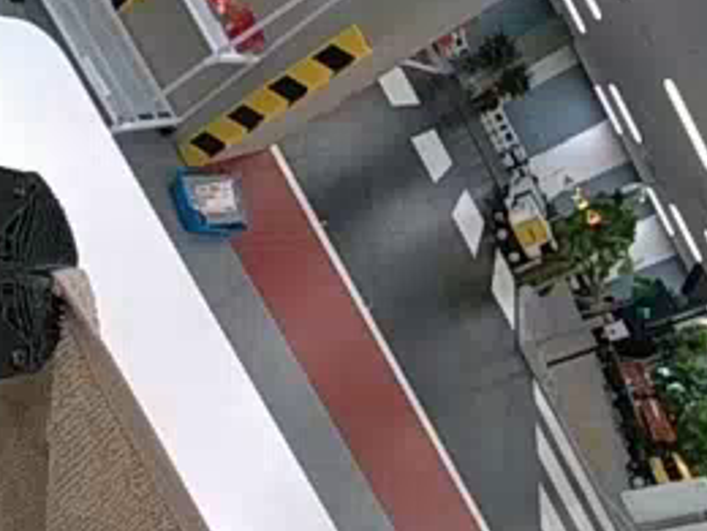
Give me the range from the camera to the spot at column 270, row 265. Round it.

Around 2.5 meters

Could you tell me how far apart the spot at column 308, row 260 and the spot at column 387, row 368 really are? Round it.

Around 0.7 meters

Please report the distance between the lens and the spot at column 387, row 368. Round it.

Around 3.1 meters

